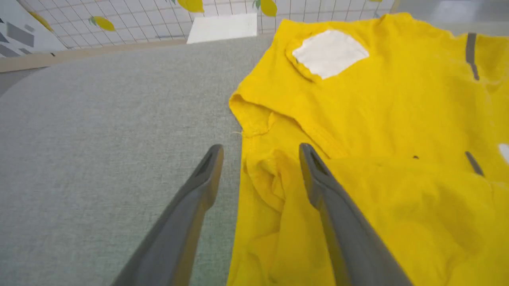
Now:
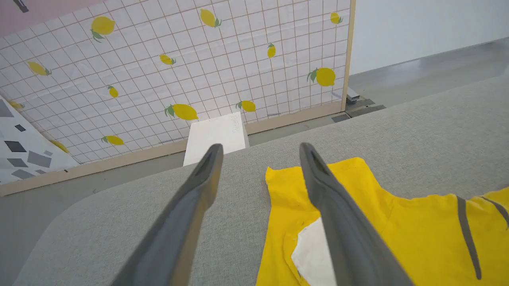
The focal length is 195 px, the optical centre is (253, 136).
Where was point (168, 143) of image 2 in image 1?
[166, 40]
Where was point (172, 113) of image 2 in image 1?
[174, 0]
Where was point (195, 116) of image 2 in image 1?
[201, 9]
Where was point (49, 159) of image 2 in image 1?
[32, 36]
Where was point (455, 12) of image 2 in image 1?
out of view
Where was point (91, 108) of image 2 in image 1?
out of view
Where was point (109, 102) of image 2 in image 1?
out of view
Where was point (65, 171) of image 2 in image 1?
[52, 54]
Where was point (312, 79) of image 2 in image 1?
out of view
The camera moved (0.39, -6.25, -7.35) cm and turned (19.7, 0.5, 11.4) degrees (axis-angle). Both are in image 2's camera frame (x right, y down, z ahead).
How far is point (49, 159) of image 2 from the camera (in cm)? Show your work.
Match in image 1: (32, 36)
Lens distortion: too large to triangulate
Estimated depth ≈ 85.4 cm
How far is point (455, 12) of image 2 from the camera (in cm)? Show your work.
Match in image 1: out of view, so can't triangulate
Estimated depth ≈ 86.7 cm
